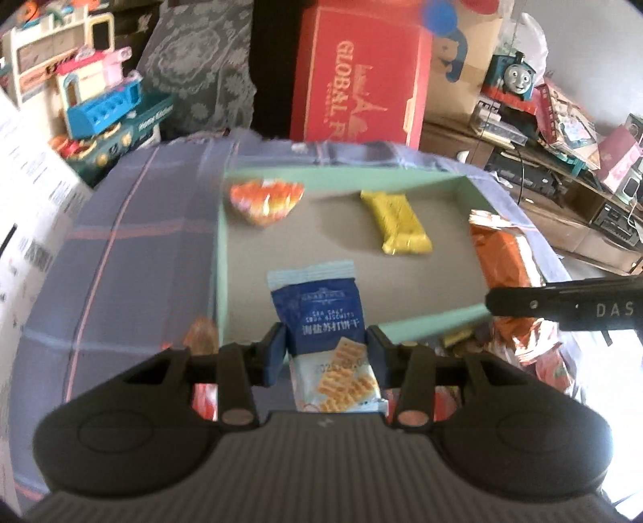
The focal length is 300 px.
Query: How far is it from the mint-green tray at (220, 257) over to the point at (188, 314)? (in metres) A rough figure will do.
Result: 0.07 m
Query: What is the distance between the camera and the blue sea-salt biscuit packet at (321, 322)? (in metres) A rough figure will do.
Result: 0.15 m
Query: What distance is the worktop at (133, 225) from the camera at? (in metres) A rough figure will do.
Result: 0.35 m
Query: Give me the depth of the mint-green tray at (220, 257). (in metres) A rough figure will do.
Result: 0.29 m
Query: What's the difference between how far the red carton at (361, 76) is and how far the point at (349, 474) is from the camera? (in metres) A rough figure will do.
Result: 0.60 m
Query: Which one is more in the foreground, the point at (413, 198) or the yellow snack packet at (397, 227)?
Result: the yellow snack packet at (397, 227)
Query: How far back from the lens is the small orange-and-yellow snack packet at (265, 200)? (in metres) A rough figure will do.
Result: 0.33 m
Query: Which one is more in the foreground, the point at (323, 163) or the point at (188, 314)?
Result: the point at (188, 314)
